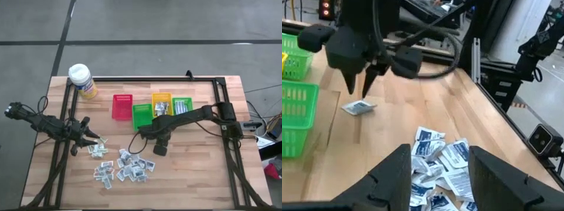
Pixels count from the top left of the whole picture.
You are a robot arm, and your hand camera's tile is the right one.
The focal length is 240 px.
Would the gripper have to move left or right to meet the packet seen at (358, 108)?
left
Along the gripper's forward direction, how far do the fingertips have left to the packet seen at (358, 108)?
331 millimetres
